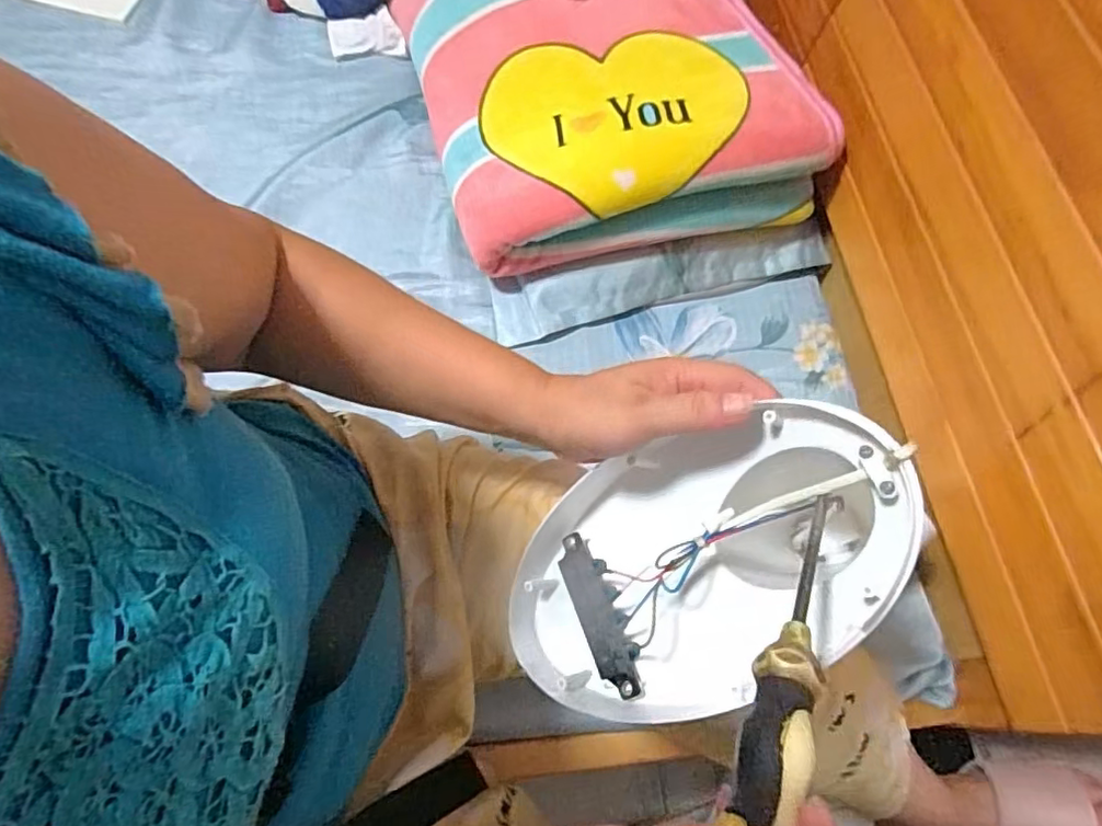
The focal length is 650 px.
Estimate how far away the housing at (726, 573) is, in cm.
36.1
